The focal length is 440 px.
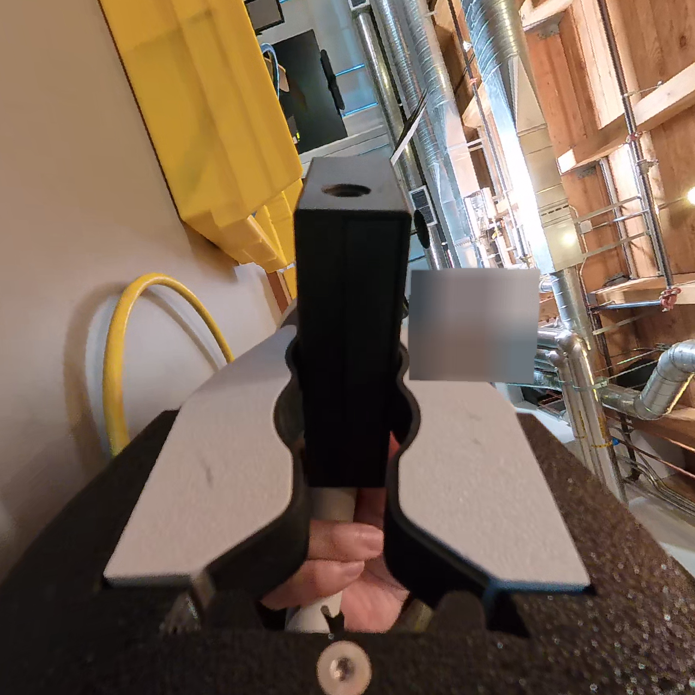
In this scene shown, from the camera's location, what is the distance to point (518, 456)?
0.266 ft

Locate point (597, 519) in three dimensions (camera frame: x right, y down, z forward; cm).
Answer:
(4.0, 2.8, 6.9)

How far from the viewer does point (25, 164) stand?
0.560 feet

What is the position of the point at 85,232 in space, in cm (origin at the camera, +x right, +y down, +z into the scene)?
(-11.6, -4.9, 19.6)

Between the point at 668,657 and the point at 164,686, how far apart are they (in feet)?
0.195

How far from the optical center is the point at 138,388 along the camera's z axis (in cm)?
18.9

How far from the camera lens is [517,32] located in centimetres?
349.5

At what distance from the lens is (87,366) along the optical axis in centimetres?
15.9

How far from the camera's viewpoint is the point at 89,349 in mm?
165

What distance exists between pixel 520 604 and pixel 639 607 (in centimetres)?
1.6

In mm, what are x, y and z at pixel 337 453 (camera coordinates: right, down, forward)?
(-3, 30, 122)

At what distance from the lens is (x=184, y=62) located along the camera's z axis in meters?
0.342

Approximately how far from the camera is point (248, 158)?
339mm

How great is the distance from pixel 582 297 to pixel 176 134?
412.4 centimetres

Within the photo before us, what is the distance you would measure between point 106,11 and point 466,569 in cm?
45.0

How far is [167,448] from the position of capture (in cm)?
8.3
